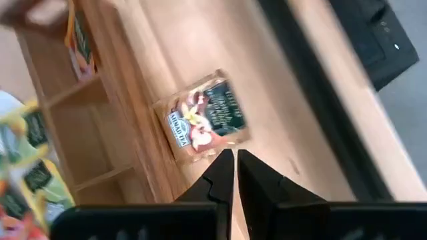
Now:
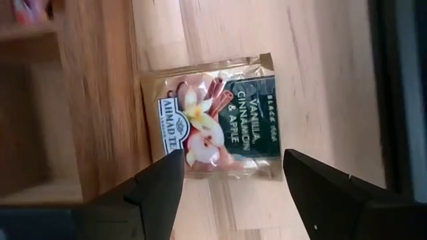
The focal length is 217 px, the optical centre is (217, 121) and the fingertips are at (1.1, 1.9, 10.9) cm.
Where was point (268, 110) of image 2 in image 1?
[229, 100]
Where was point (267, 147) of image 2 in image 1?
[237, 122]
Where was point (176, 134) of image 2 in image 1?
[182, 132]
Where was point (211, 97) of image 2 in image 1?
[195, 103]
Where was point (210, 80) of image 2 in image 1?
[192, 95]
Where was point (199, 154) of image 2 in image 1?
[199, 140]
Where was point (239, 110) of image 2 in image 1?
[213, 105]
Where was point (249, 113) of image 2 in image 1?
[220, 105]
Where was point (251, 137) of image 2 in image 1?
[226, 118]
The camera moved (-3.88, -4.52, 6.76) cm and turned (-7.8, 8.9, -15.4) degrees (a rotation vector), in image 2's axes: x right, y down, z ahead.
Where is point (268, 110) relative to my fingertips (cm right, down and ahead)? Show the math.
Same point in image 1: (229, 100)
Lens distortion: small
With the camera's turn undone = (229, 100) rotated by (7.8, -8.9, 15.4) degrees = (205, 69)
Shift in x = 205 - 268 = -63 px
Pixels from centre = 205 - 217 = -12 px
Depth = (focal length * move right - pixels from centre * move ahead) / shift = (217 * (-3.88) - (-12) * 6.76) / (-63) = (-841.96 - (-81.12)) / (-63) = -760.84 / (-63) = 12.1 cm
Right of the camera = (x - centre x) * depth / focal length = (268 - 217) * 12.1 / 217 = 2.8 cm
Down from the camera = (y - centre y) * depth / focal length = (110 - 121) * 12.1 / 217 = -0.6 cm
Offset = (right, down, depth) - fingertips = (2.8, -0.6, 12.1) - (1.1, 1.9, 10.9) = (1.7, -2.5, 1.2) cm
Between the fingers? no
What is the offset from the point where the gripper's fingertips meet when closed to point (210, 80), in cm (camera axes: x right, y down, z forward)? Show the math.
Same point in image 1: (192, 95)
Lens distortion: small
With the camera's turn undone = (192, 95) rotated by (7.8, -8.9, 15.4) degrees = (169, 53)
Shift in x = 169 - 210 = -41 px
Pixels from centre = 169 - 217 = -48 px
Depth = (focal length * move right - pixels from centre * move ahead) / shift = (217 * (-3.88) - (-48) * 6.76) / (-41) = (-841.96 - (-324.48)) / (-41) = -517.48 / (-41) = 12.6 cm
Right of the camera = (x - centre x) * depth / focal length = (210 - 217) * 12.6 / 217 = -0.4 cm
Down from the camera = (y - centre y) * depth / focal length = (80 - 121) * 12.6 / 217 = -2.4 cm
Offset = (right, down, depth) - fingertips = (-0.4, -2.4, 12.6) - (1.1, 1.9, 10.9) = (-1.5, -4.3, 1.7) cm
Between the fingers? no
